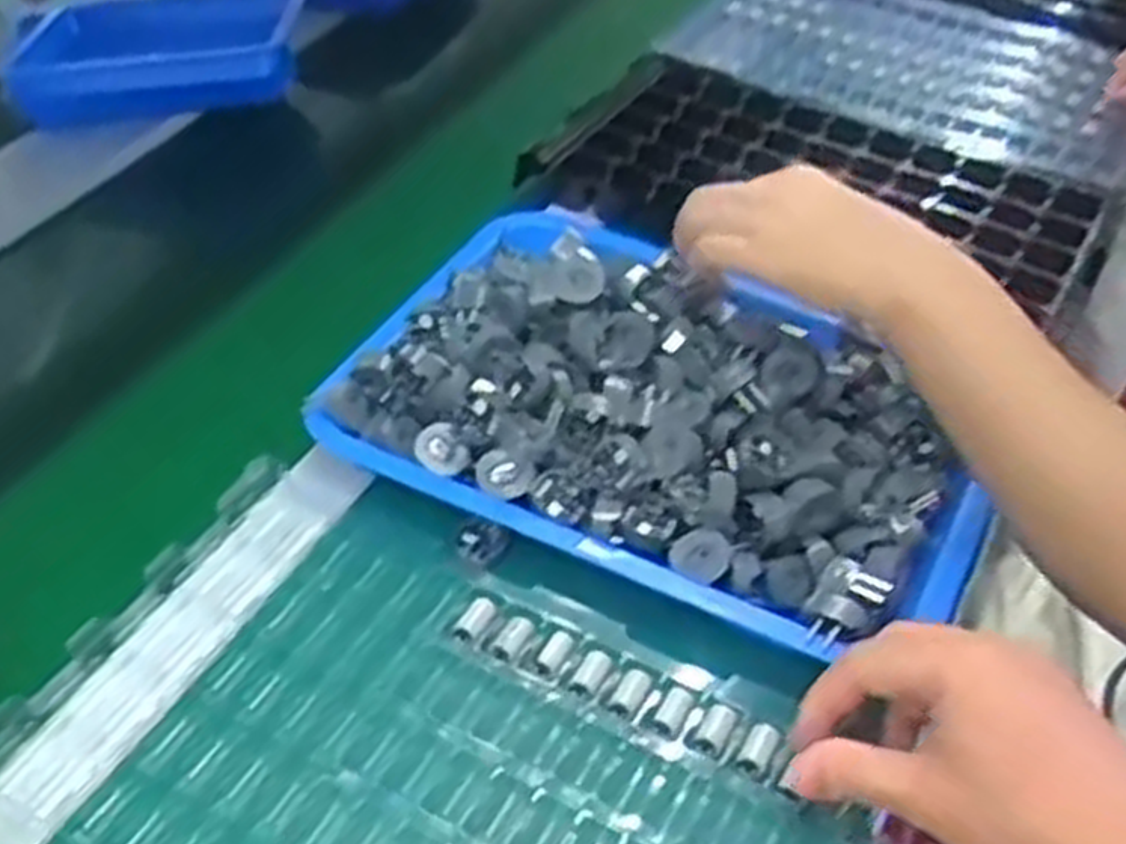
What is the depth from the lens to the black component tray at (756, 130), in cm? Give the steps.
Opposite edges: (569, 122), (1094, 281)
Physical size across the view ≈ 38.0 cm
Apparent size = √((1094 − 569)² + (281 − 122)²) = 549 px
Focal length ≈ 1200 px
Depth = focal length × physical size ÷ apparent size = 1200 × 38.0 ÷ 549 = 83.1 cm
